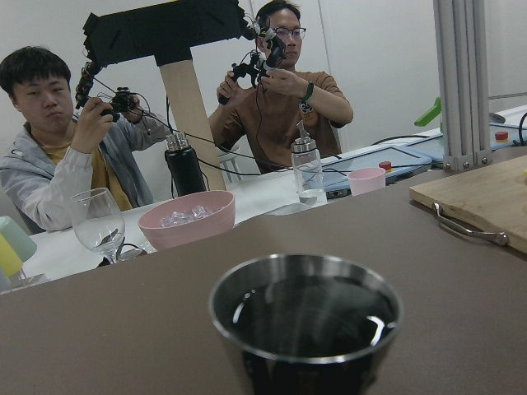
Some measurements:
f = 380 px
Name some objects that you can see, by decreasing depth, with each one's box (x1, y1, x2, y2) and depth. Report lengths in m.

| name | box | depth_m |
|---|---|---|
| red button | [495, 131, 509, 142] | 0.940 |
| black bottle | [165, 131, 206, 196] | 0.904 |
| pink bowl | [138, 190, 236, 251] | 0.814 |
| clear glass bottle | [291, 121, 327, 206] | 0.783 |
| pink cup | [347, 167, 385, 196] | 0.748 |
| yellow plastic object | [0, 234, 23, 276] | 0.677 |
| clear wine glass | [70, 188, 125, 263] | 0.601 |
| wooden cutting board | [410, 156, 527, 253] | 0.448 |

